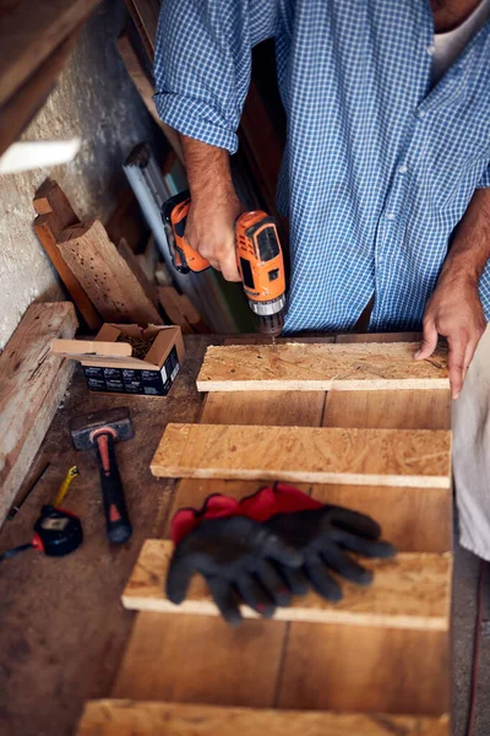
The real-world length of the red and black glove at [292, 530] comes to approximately 22.8 cm.
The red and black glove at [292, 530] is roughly 12.9 cm across.
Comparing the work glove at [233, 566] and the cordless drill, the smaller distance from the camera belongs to the work glove.
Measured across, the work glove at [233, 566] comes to 13.0 cm.
